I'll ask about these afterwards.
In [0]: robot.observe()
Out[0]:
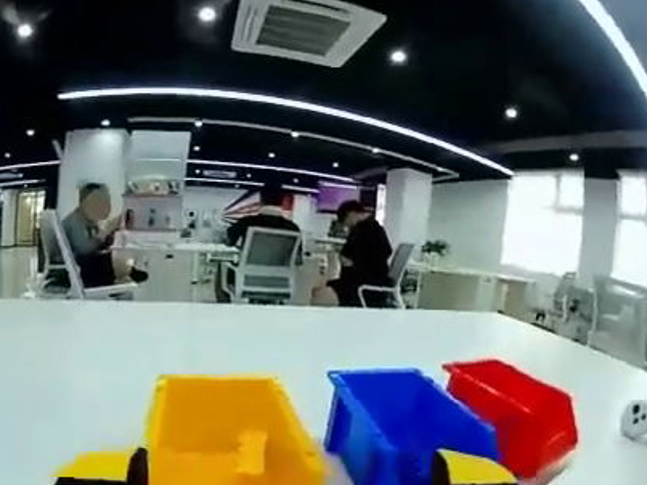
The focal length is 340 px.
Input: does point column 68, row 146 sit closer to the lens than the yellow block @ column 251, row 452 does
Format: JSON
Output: {"result": false}
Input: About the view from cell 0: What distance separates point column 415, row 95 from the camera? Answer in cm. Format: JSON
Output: {"result_cm": 354}
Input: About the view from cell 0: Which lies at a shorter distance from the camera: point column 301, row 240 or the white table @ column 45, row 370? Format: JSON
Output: {"result": "white table @ column 45, row 370"}
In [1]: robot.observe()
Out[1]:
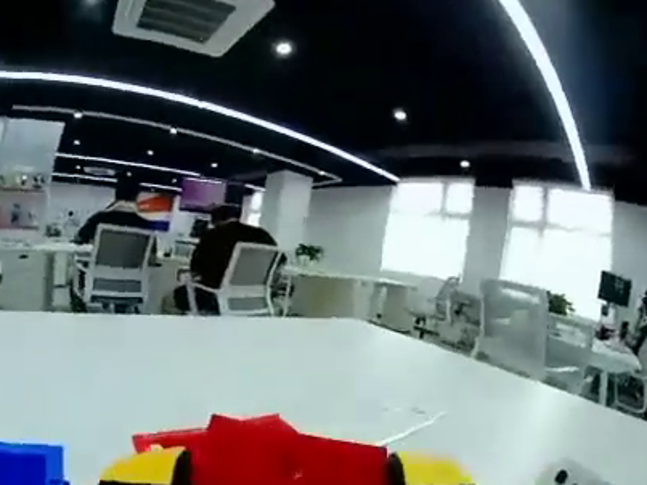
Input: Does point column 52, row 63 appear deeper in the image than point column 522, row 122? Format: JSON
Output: {"result": false}
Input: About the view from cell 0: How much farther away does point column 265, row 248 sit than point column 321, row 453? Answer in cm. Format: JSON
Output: {"result_cm": 226}
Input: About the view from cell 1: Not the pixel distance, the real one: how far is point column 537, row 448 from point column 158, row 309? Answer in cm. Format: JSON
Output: {"result_cm": 269}
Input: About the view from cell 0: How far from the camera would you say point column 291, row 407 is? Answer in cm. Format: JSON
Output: {"result_cm": 25}
